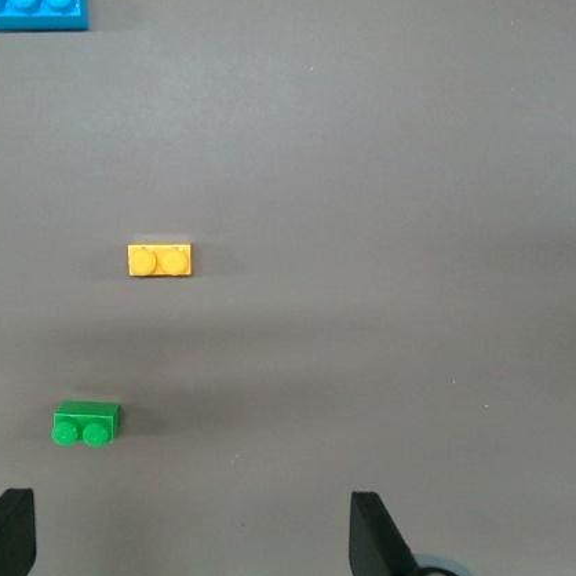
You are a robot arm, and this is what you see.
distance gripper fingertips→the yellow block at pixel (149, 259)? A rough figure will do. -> 39 cm
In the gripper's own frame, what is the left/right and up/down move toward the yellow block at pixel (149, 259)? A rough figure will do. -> 7 cm left, 7 cm up
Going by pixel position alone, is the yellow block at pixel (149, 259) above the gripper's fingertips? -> yes
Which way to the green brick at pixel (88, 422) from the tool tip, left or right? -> left
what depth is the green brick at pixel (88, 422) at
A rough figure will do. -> 57 cm
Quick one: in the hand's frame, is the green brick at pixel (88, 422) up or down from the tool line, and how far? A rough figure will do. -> 10 cm down
